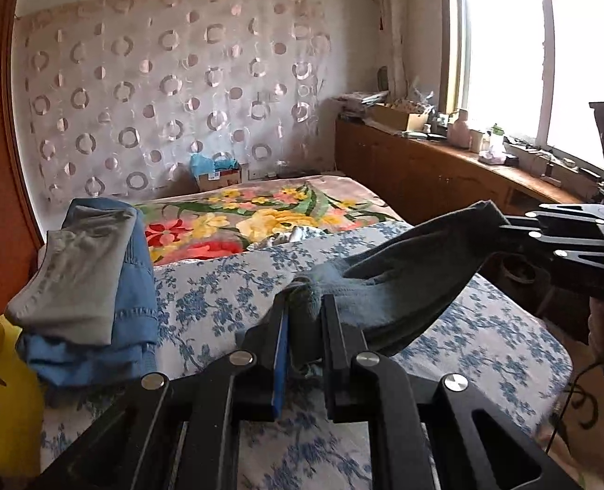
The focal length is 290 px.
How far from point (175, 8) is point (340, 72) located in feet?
4.284

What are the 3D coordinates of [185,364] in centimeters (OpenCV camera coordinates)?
(-13.2, 13.6, 29.1)

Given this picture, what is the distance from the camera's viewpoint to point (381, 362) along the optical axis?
74 mm

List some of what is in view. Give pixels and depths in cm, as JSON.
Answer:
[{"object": "bright floral blanket", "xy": [266, 219], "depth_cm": 112.8}, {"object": "blue-flowered sheet", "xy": [476, 340], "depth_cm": 31.9}, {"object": "low wooden cabinet", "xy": [429, 172], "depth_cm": 152.3}]

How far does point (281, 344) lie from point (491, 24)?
2.129 meters

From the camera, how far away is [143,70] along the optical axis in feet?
4.528

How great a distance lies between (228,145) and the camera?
1907mm

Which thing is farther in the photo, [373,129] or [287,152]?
[287,152]

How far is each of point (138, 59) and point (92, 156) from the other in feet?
2.281

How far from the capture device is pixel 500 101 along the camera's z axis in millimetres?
1334

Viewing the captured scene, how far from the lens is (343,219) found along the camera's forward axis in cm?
115.5

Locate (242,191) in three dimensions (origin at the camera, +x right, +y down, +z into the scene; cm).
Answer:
(-28.4, -25.5, 135.6)

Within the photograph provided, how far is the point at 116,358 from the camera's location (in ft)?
0.738

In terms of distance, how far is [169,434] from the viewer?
5.5 centimetres

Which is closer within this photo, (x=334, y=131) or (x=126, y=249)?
(x=126, y=249)

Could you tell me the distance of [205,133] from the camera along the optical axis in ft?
5.893

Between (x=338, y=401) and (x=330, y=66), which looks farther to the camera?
(x=330, y=66)

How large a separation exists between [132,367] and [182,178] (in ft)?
6.046
